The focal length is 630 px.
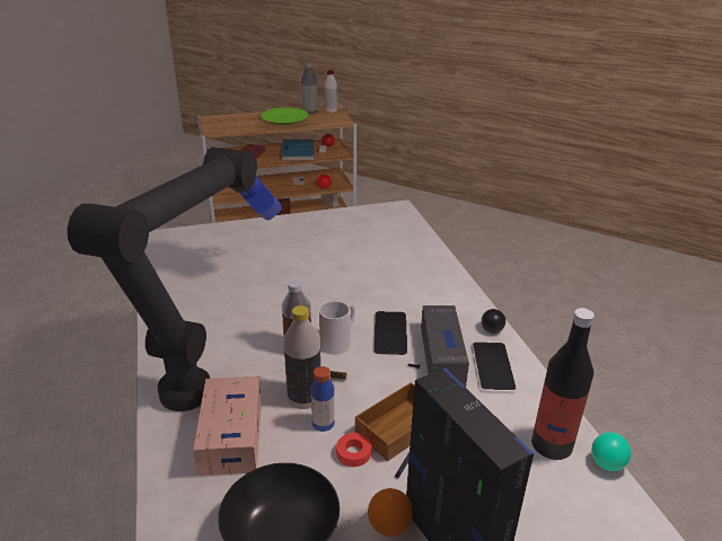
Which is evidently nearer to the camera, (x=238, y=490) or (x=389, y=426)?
(x=238, y=490)

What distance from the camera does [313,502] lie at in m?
1.05

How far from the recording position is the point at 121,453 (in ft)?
6.81

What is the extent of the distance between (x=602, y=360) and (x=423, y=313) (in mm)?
1377

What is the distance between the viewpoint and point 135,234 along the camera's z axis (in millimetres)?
949

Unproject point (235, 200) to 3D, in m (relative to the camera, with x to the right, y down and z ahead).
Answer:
(-0.526, -0.295, 2.657)

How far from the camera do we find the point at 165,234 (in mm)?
1838

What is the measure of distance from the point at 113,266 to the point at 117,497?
4.051 feet

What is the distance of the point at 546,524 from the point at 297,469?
0.42 m

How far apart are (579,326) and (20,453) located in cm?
186.6

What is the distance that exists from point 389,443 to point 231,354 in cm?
44.5

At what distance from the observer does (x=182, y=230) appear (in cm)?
186.3

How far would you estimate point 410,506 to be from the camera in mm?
1000

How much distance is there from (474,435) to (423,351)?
59.4cm

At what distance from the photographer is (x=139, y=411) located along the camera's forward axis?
48.83 inches

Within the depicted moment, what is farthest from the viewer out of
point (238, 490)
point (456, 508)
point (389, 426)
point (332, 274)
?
point (332, 274)

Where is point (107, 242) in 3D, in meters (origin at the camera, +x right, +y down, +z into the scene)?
(-0.364, -0.040, 0.915)

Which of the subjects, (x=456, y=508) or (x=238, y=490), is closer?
(x=456, y=508)

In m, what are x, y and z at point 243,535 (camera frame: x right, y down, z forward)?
(-0.185, 0.418, 0.998)

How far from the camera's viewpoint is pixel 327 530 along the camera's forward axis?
98.8 centimetres

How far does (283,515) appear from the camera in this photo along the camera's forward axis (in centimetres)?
104.0

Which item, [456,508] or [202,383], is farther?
[202,383]

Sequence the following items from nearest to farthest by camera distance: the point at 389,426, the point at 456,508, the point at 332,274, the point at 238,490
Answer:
the point at 456,508 < the point at 238,490 < the point at 389,426 < the point at 332,274
